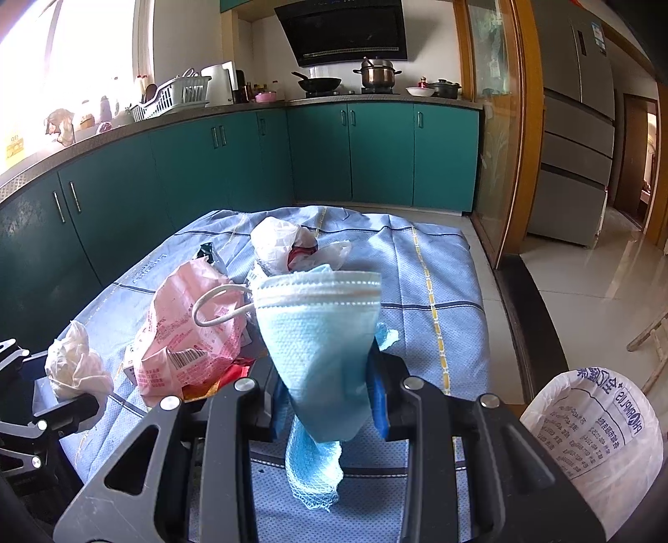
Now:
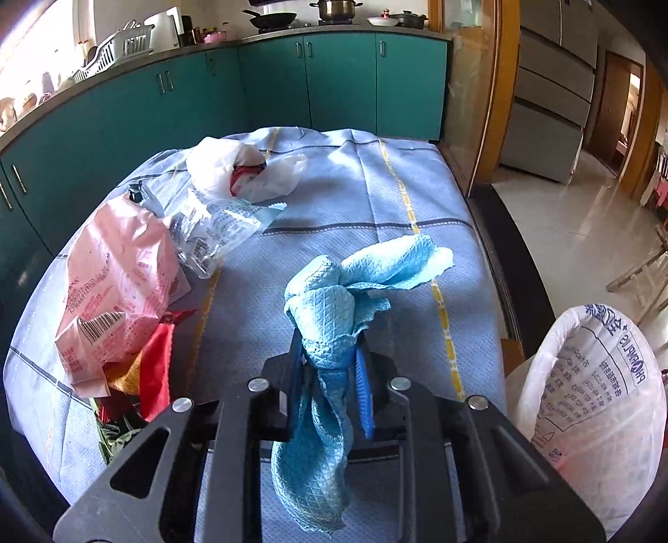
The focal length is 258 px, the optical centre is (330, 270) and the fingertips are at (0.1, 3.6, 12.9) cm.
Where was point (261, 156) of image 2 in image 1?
[313, 238]
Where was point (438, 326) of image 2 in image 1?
[441, 386]
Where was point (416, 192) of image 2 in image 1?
[437, 278]
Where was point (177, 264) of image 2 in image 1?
[245, 321]
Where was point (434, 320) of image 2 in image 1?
[438, 381]
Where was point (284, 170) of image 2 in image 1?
[331, 253]
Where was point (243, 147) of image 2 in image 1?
[300, 231]
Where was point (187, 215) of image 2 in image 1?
[253, 283]
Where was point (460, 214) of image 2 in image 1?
[472, 297]
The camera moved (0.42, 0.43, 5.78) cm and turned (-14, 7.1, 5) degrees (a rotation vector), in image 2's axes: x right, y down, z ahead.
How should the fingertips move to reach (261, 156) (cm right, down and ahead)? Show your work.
Match in image 1: (313, 238)
Lens distortion: too large to triangulate
Depth ≈ 22.8 cm
Right of the camera ≈ -6.7 cm
Down from the camera ≈ -11.1 cm
From the fingertips = (right, down, depth) − fingertips = (-6.7, -11.1, 22.8) − (0.1, 3.6, 12.9) = (-6.8, -14.7, 9.9) cm
Would closing now pinch that exact spot? no
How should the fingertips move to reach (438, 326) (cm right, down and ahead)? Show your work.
Match in image 1: (441, 386)
Lens distortion: too large to triangulate
Depth ≈ 14.7 cm
Right of the camera ≈ 6.7 cm
Down from the camera ≈ 3.5 cm
From the fingertips = (right, down, depth) − fingertips = (6.7, 3.5, 14.7) − (0.1, 3.6, 12.9) = (6.6, -0.1, 1.8) cm
Would closing now pinch that exact spot? no
